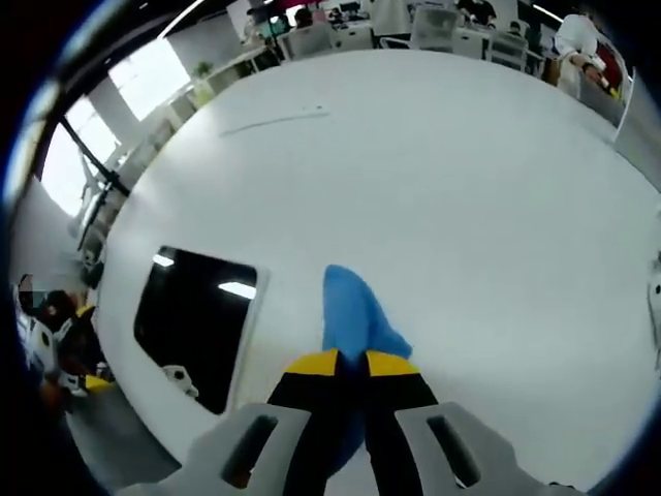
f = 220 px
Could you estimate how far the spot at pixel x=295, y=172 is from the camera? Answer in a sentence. The camera is separated from the spot at pixel x=295, y=172 by 26.2 cm.
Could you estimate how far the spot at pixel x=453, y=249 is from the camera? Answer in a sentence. The camera is separated from the spot at pixel x=453, y=249 by 17.5 cm.
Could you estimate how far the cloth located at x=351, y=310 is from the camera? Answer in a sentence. The camera is separated from the cloth located at x=351, y=310 by 11.8 cm.
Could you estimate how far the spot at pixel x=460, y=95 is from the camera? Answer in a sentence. The camera is separated from the spot at pixel x=460, y=95 by 29.9 cm.
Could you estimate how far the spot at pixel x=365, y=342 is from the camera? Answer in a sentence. The camera is separated from the spot at pixel x=365, y=342 by 11.0 cm.
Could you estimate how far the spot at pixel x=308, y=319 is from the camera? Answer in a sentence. The camera is separated from the spot at pixel x=308, y=319 by 17.4 cm.
